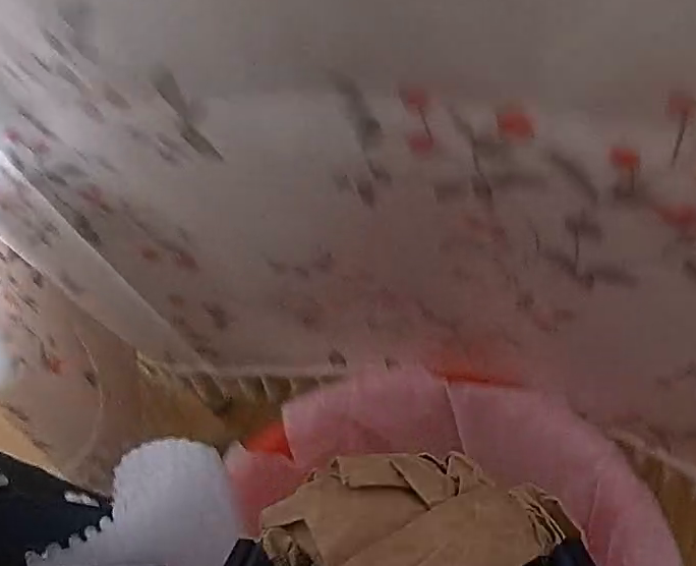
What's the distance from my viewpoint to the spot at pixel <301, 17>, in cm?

around 14.4 centimeters

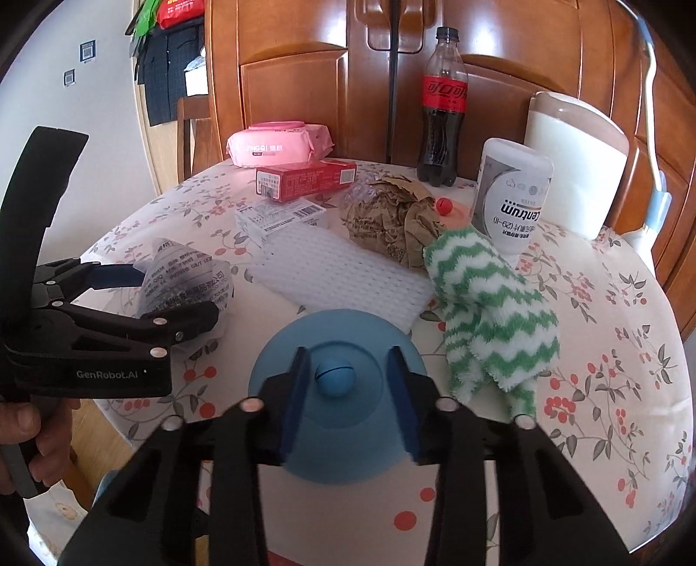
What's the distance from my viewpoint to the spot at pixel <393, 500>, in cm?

around 9.5 centimeters

